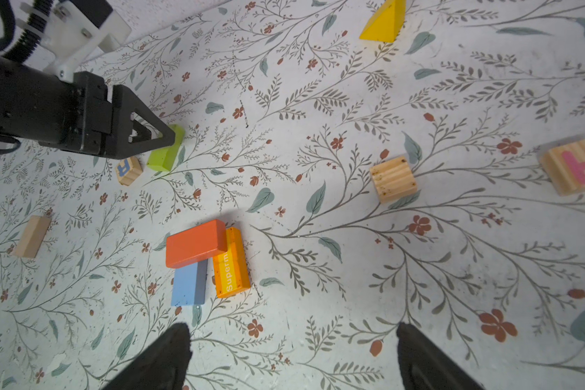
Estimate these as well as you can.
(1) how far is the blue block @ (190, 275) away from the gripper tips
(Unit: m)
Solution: 0.172 metres.
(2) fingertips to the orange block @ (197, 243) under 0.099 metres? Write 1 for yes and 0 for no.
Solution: 0
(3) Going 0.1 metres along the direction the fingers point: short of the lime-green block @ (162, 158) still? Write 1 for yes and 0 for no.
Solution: 1
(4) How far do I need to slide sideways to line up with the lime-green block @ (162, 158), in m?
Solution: Left 0.169 metres.
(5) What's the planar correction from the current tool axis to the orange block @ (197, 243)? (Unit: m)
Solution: Left 0.090 metres, down 0.044 metres.
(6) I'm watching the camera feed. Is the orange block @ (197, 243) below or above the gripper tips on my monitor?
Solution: Above.
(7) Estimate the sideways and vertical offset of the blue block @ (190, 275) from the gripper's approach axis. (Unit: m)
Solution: Left 0.101 metres, down 0.076 metres.
